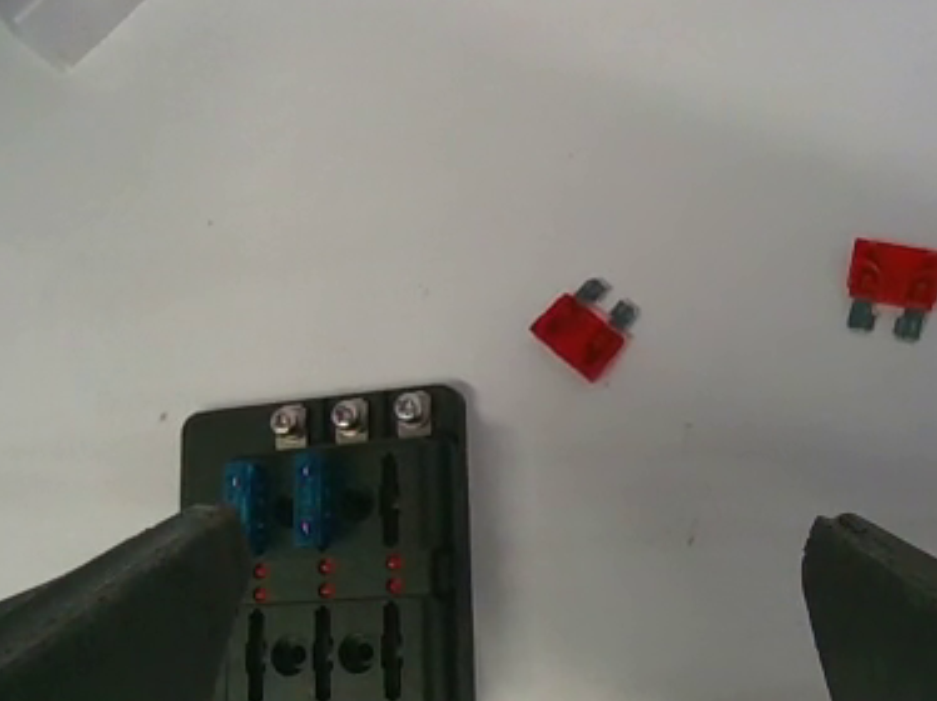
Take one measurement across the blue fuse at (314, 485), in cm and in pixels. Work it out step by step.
Actual size ~ 1.9 cm
Edge pixels: (314, 451), (314, 547)
Size in the image = 547 - 451 = 96 px
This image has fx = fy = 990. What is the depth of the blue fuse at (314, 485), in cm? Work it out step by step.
Depth = focal length * actual size / size in the image = 990 * 1.9 / 96 = 19.6 cm
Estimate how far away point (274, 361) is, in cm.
23.8
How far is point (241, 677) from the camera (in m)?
0.20
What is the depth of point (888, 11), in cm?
21.7
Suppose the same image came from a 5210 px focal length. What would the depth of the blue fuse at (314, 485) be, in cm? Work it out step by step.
Depth = focal length * actual size / size in the image = 5210 * 1.9 / 96 = 103.1 cm
